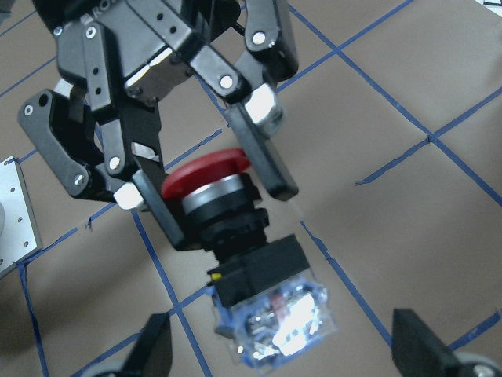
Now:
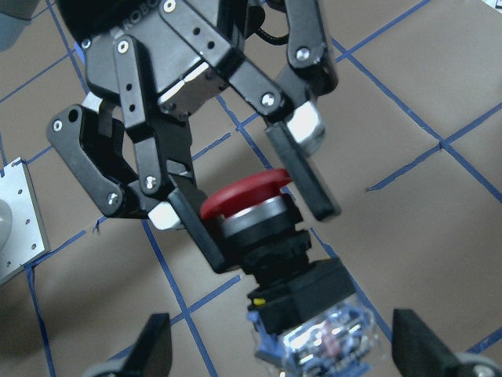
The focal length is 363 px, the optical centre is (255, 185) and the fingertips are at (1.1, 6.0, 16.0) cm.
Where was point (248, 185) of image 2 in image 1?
[206, 163]
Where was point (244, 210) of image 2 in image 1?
[202, 187]
